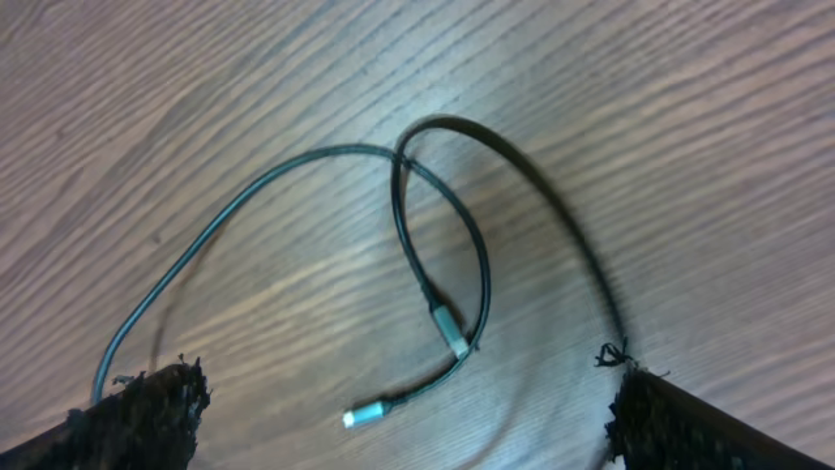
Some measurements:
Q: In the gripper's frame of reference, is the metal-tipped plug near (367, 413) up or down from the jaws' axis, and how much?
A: 13.6 centimeters down
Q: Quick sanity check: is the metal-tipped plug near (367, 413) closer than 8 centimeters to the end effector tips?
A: no
